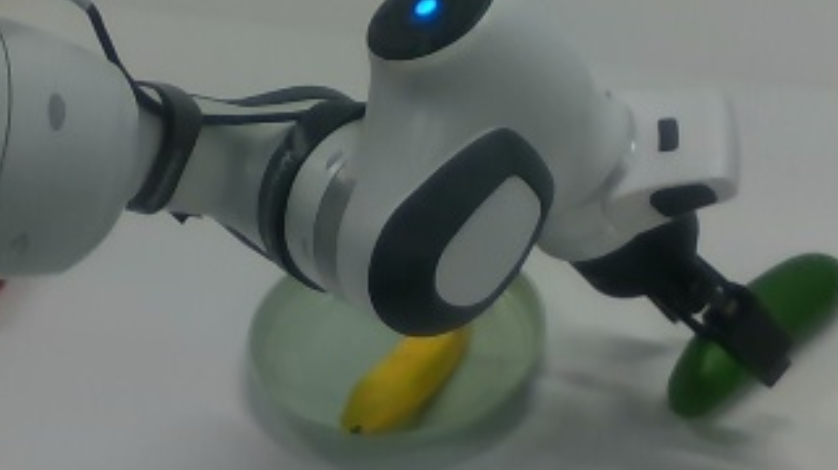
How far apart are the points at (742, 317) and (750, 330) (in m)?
0.013
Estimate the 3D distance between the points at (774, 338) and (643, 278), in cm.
9.0
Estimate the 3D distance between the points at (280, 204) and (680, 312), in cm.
25.8
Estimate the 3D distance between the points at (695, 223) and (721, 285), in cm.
5.0
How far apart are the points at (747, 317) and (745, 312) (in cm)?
0.4
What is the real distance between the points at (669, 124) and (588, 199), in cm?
6.1
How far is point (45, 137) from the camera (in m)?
0.611
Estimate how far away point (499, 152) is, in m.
0.759
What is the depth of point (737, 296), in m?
0.866
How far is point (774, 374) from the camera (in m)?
0.924
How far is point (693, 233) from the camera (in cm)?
87.9
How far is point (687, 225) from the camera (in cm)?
87.5
